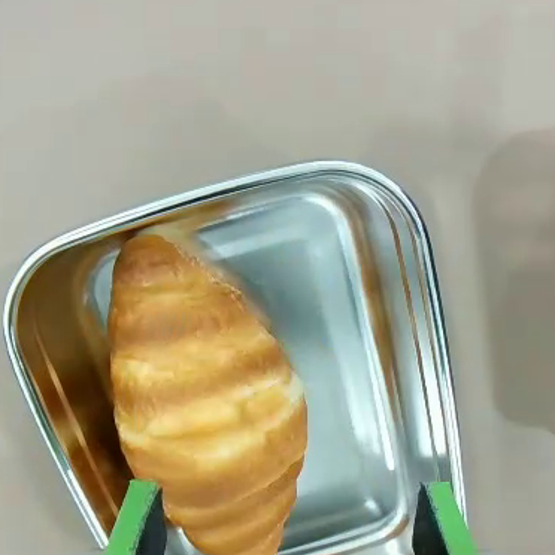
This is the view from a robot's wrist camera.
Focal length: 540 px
How do the croissant and the container compare, which is closer to the camera?
croissant
Determine the distance from the container at (x=342, y=355) to the croissant at (x=203, y=400). I need it in cm. Round it. Number only.
7
Set the gripper width for the croissant: how wide is it, in cm? Round it. Number only.
7
